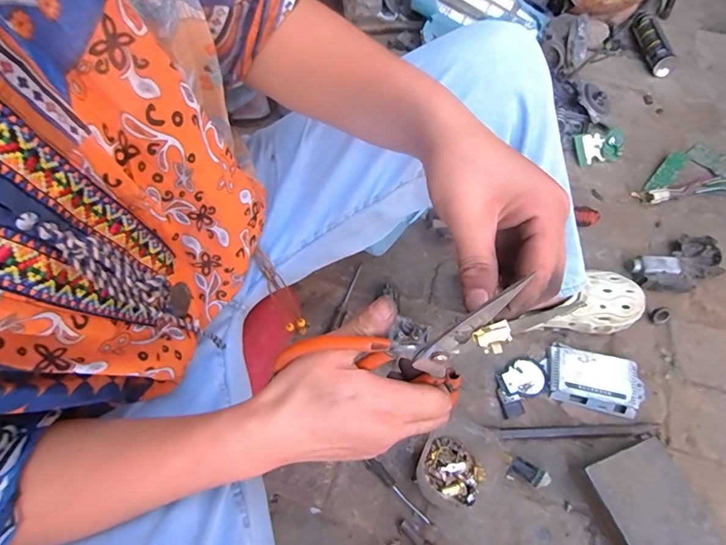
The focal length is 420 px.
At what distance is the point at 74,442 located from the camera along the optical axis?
10.90 inches

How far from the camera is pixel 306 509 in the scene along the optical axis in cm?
62.5

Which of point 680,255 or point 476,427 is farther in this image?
point 680,255

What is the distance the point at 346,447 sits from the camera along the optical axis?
0.905 ft

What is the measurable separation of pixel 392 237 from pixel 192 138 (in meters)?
0.529

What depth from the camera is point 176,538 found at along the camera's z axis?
0.889 feet

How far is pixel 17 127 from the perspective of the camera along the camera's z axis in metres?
0.191

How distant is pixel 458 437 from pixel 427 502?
0.346 feet

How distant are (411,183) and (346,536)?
520 mm

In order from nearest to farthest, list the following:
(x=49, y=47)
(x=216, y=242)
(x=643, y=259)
(x=49, y=47) < (x=216, y=242) < (x=643, y=259)

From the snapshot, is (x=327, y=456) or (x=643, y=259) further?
(x=643, y=259)

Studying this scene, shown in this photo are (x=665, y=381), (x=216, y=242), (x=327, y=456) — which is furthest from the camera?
(x=665, y=381)

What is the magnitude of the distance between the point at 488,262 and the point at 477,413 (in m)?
0.508

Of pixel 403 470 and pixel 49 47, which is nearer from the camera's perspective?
pixel 49 47

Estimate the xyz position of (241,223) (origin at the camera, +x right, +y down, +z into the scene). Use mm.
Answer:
(-99, -39, 339)

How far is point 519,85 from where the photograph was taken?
38.5cm

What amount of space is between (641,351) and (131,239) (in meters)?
0.777

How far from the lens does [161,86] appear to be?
244 mm

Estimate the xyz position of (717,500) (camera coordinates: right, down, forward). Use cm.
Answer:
(50.8, 32.7, 59.8)

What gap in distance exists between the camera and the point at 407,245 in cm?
83.9

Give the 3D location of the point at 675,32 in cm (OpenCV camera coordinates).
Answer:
(80.9, -62.2, 107.9)

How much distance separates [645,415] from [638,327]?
0.151 meters

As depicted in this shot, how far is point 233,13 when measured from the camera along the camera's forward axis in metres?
0.291
